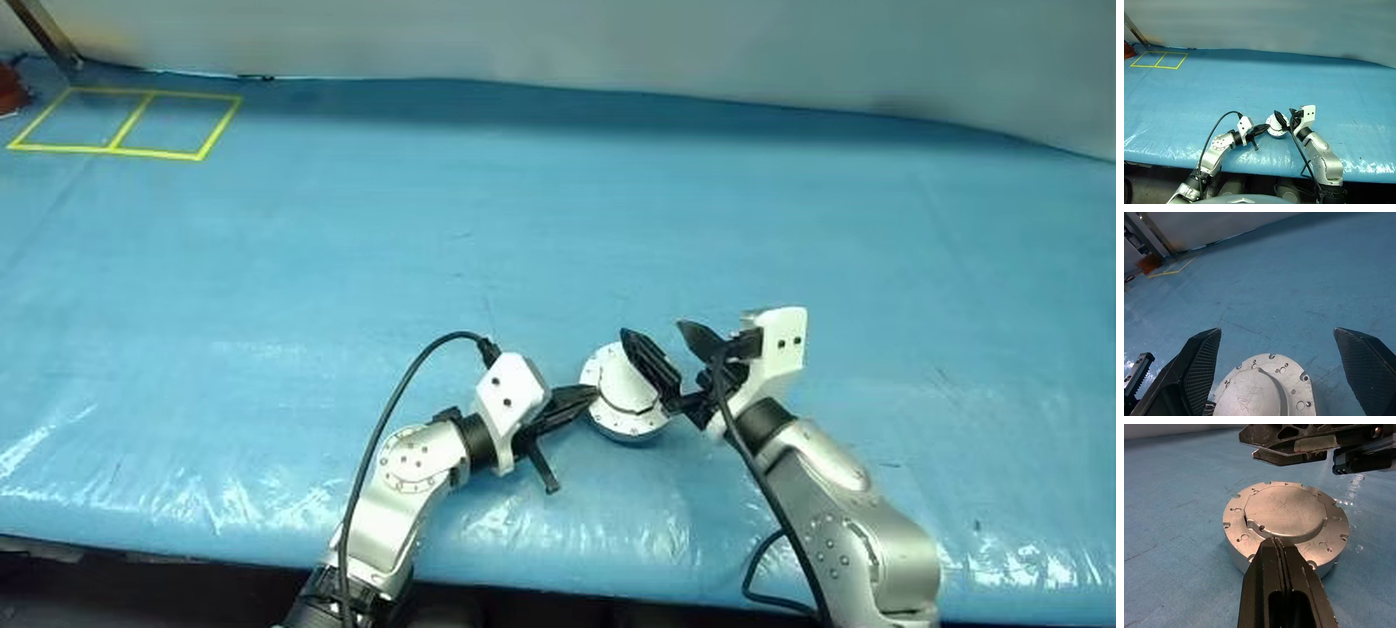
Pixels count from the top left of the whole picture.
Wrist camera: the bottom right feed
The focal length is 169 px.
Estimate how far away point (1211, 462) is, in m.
0.32
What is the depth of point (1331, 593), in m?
0.12
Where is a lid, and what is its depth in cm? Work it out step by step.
Position in the image: (1285, 511)
Endpoints: (1223, 525), (1349, 532)
Apparent size = √((1349 - 1223)² + (532 - 525)²) = 126 px
Physical size ≈ 9.2 cm
Distance from the camera = focal length × physical size / apparent size = 169 × 9.2 / 126 = 12.3 cm
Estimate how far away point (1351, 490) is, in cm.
25.8
